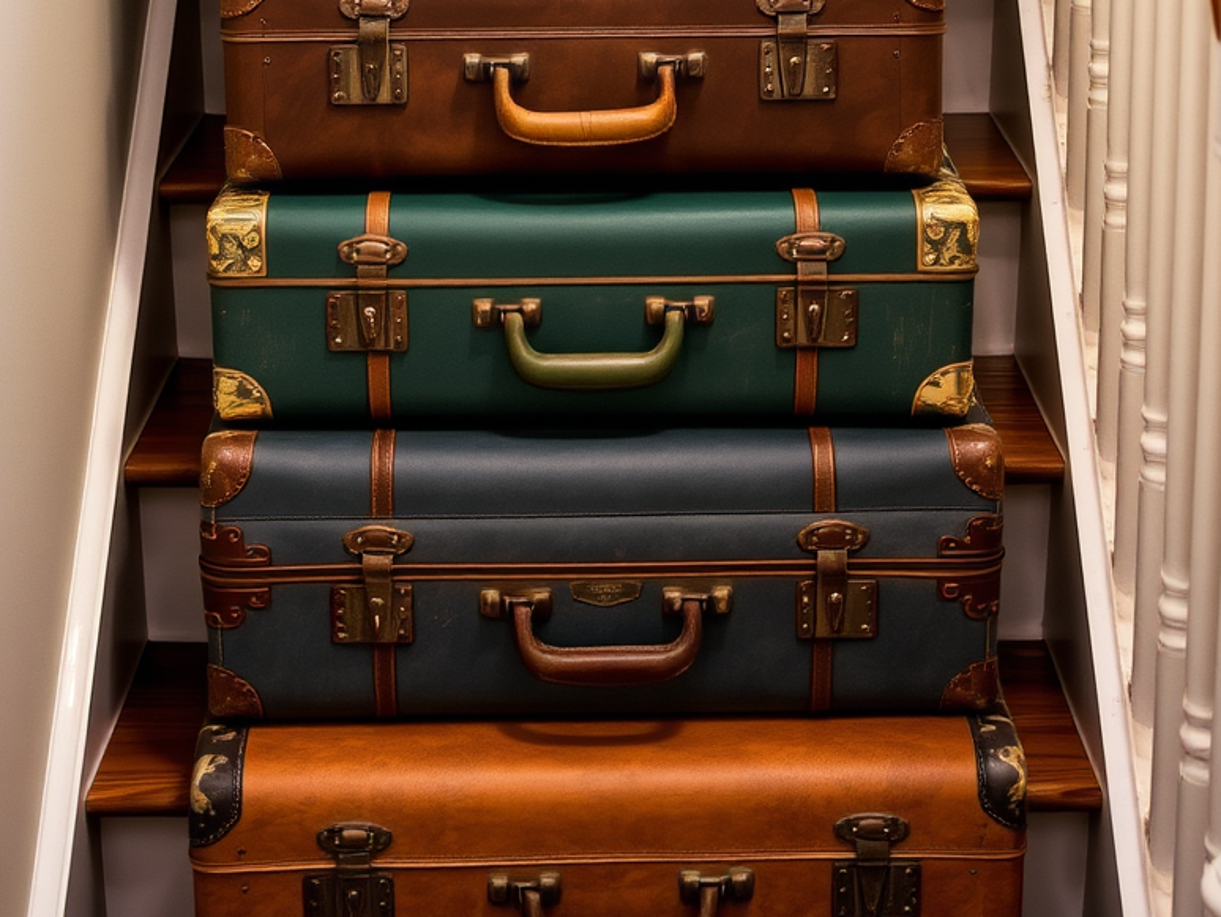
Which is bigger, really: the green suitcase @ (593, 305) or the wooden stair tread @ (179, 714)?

The wooden stair tread.

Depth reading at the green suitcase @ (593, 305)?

2.3 metres.

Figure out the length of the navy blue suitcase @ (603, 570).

0.6 metres.

